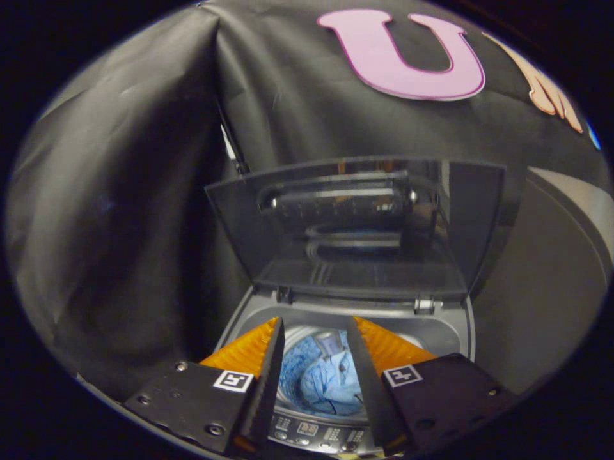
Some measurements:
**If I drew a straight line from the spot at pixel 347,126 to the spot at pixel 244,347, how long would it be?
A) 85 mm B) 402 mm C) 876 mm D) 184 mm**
B

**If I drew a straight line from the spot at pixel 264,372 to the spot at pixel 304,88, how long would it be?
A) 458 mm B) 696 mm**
A

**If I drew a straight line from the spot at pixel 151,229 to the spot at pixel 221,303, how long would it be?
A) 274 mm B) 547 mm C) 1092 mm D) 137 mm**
A

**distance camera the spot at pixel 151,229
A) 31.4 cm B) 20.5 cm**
A

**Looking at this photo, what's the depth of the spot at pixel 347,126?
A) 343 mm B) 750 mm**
A

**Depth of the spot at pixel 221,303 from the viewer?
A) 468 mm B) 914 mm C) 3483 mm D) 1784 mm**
A

